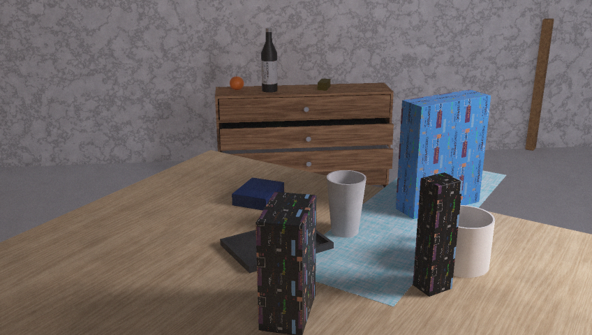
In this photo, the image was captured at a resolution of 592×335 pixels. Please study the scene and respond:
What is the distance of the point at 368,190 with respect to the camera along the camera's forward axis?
1.344m

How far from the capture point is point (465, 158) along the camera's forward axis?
1.223m

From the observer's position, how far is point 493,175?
4.659 ft

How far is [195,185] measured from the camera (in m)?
1.368

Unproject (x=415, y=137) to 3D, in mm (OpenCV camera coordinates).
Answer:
(221, -56, 1156)

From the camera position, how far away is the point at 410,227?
3.847 feet

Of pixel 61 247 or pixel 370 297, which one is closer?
pixel 370 297

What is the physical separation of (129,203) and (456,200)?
682mm

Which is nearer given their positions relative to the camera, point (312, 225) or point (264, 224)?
point (264, 224)

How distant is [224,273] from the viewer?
1.019 m

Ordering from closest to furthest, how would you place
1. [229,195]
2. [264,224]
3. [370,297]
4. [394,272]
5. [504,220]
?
[264,224] → [370,297] → [394,272] → [504,220] → [229,195]

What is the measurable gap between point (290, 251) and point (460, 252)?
1.046 ft

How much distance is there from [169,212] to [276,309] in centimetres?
45.7

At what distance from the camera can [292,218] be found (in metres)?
0.825

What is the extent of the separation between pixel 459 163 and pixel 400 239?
0.210 meters

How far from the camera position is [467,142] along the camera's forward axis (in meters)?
1.211

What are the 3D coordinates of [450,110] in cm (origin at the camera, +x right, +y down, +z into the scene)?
(28.7, -10.6, 116.4)
